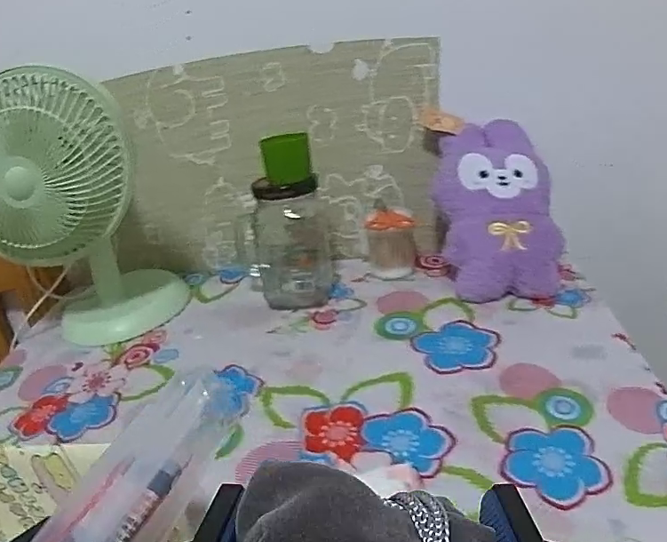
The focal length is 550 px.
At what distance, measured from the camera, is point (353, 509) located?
8.8 centimetres

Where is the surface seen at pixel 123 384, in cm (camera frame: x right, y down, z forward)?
(-20.8, 10.5, 50.1)

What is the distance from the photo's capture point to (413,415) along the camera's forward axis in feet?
1.344

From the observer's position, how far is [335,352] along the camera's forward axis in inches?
20.00

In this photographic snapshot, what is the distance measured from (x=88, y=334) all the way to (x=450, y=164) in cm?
45.7

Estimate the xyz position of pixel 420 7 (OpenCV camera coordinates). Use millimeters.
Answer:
(98, -320, 598)

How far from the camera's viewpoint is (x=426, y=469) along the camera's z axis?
353 mm

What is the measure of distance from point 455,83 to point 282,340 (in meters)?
0.370

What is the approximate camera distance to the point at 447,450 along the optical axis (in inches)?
14.53

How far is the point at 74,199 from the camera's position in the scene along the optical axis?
0.486 metres

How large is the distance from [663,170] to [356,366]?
51.2 cm

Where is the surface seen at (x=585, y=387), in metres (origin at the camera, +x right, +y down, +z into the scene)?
(0.211, 0.093, 0.416)

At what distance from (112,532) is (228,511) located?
4.9 centimetres

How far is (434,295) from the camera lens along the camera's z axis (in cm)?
59.5

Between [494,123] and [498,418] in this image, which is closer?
[498,418]

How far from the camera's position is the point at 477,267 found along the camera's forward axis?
56.4 cm

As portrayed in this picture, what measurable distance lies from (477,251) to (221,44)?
1.294 feet

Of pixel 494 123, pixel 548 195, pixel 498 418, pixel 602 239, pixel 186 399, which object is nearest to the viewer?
pixel 186 399

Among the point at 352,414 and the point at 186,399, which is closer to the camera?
the point at 186,399

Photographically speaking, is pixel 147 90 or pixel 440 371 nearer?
pixel 440 371

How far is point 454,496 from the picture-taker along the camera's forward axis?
32.7cm

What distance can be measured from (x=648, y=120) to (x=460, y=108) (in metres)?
0.257

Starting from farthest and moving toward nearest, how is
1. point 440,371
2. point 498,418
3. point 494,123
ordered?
1. point 494,123
2. point 440,371
3. point 498,418
